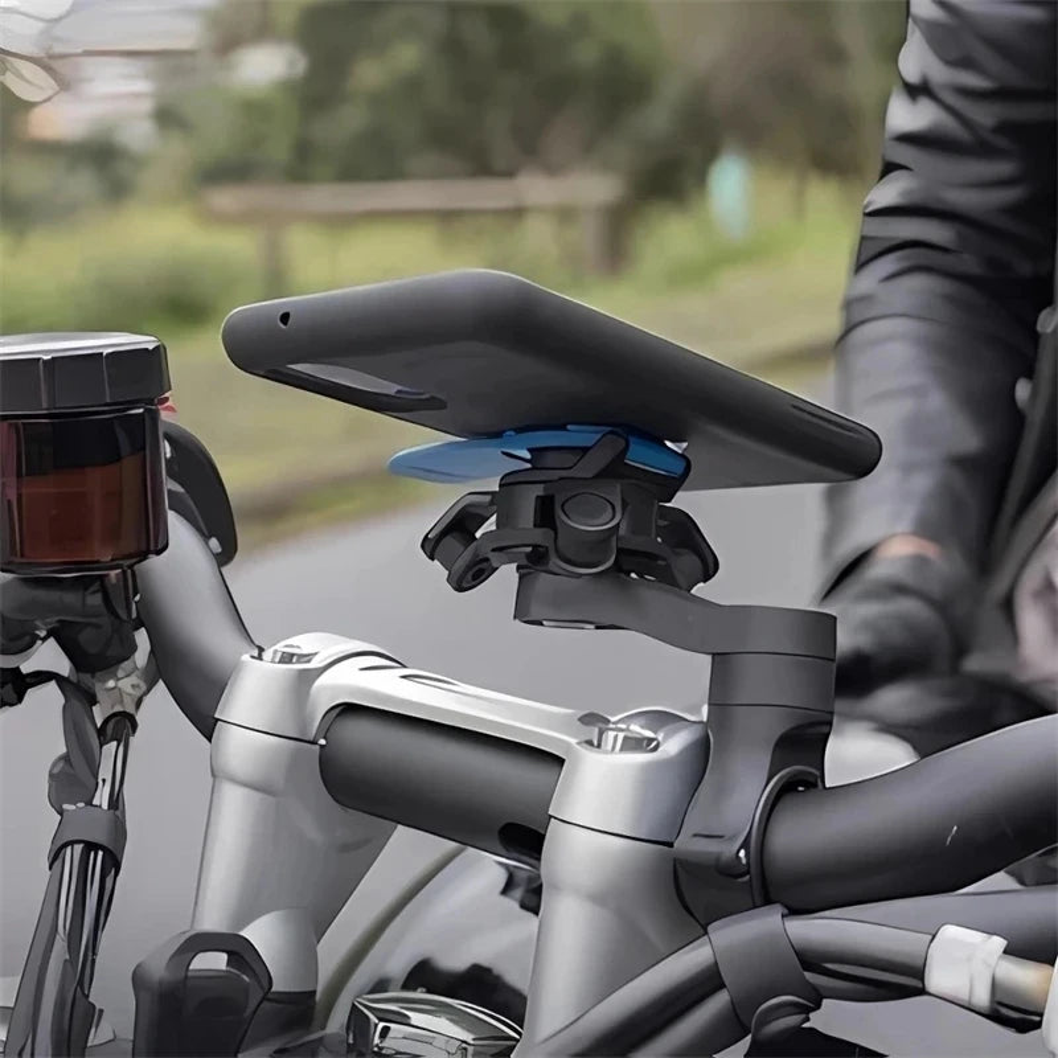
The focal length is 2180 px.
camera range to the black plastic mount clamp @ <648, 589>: 18 inches
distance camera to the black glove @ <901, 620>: 27 inches
